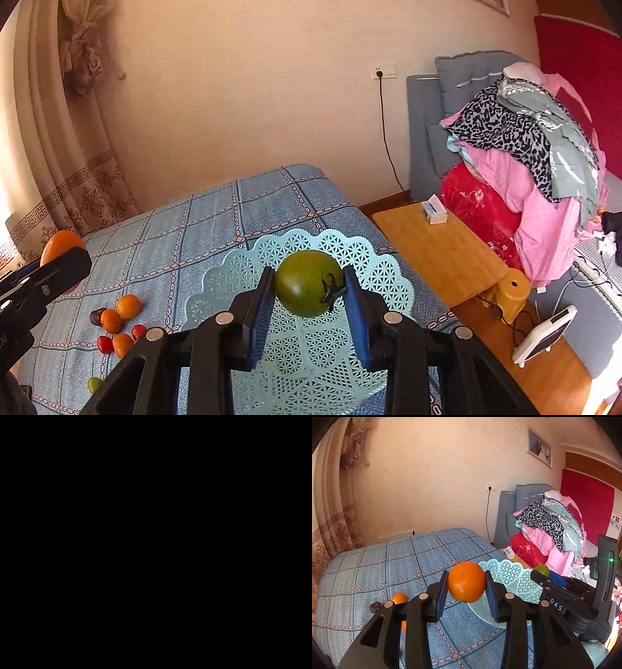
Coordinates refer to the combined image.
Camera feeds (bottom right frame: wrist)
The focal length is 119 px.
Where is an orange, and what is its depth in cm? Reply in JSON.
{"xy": [466, 582], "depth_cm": 9.6}
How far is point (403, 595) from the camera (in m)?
0.252
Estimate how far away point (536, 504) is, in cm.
131.5
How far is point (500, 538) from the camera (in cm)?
165.2
